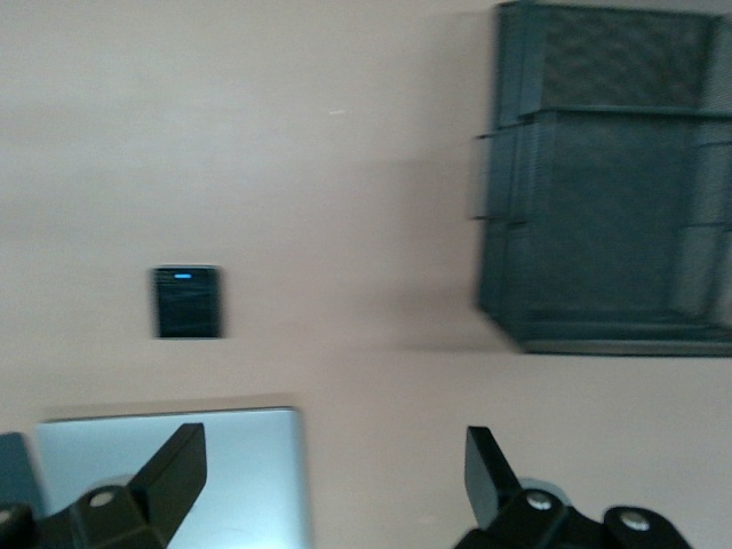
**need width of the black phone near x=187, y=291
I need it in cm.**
7.1 centimetres

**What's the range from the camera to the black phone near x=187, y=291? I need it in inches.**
19.6 inches

